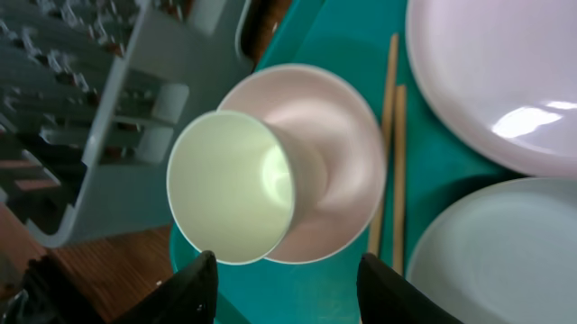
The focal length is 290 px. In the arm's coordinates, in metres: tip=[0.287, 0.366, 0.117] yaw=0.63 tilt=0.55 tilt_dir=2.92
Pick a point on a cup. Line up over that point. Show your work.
Cup: pixel (247, 175)
Spot straight below the gripper: (340, 215)
Error right in the picture ≈ -0.060 m
Error up in the picture ≈ 0.023 m
Picture right, in the arm's axes = (cos(yaw), sin(yaw)) = (cos(0.63), sin(0.63)) = (0.808, 0.589)
Picture up, in the arm's axes = (-sin(yaw), cos(yaw)) = (-0.589, 0.808)
Move = error right × picture right + error up × picture up = -0.060 × (0.808, 0.589) + 0.023 × (-0.589, 0.808) = (-0.062, -0.017) m
Target = tip + move = (0.287, 0.366) + (-0.062, -0.017) = (0.225, 0.349) m
Distance to move = √((-0.062)² + (-0.017)²) = 0.064 m
Lined up before the move (within 0.02 m)? 0.064 ≥ 0.02, so no
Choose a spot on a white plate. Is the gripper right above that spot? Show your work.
White plate: pixel (493, 46)
Spot straight below the gripper: (340, 215)
Error right in the picture ≈ 0.082 m
Error up in the picture ≈ 0.100 m
Picture right, in the arm's axes = (cos(yaw), sin(yaw)) = (cos(0.63), sin(0.63)) = (0.808, 0.589)
Picture up, in the arm's axes = (-sin(yaw), cos(yaw)) = (-0.589, 0.808)
Move = error right × picture right + error up × picture up = 0.082 × (0.808, 0.589) + 0.100 × (-0.589, 0.808) = (0.007, 0.129) m
Target = tip + move = (0.287, 0.366) + (0.007, 0.129) = (0.294, 0.495) m
Distance to move = √(0.007² + 0.129²) = 0.129 m
Lined up (within 0.02 m)? 0.129 ≥ 0.02, so no
